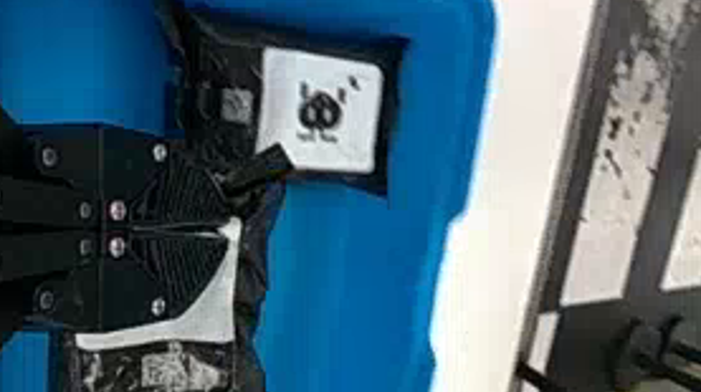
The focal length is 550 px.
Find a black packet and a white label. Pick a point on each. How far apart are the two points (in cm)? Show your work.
Black packet: at (277, 84), depth: about 25.6 cm
White label: at (320, 89), depth: about 26.9 cm
Gap across the image: about 1.8 cm
Depth gap = 26.9 - 25.6 = 1.3 cm
Total distance = sqrt(gap across the image^2 + depth gap^2) = sqrt(1.8^2 + 1.3^2) = 2.2 cm
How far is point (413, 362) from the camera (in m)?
0.316
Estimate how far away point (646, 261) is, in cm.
221.4
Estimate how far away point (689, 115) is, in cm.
209.5
